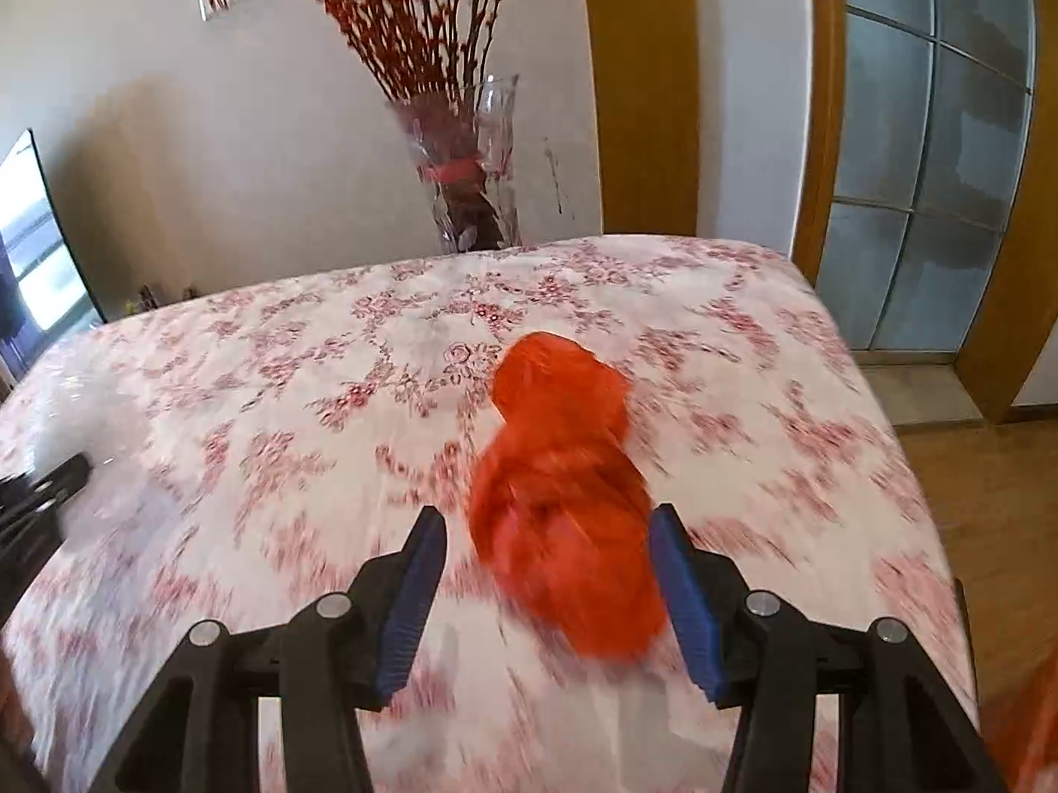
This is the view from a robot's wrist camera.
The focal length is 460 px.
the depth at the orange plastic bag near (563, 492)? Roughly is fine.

About 0.15 m

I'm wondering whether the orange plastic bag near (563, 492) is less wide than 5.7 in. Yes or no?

Yes

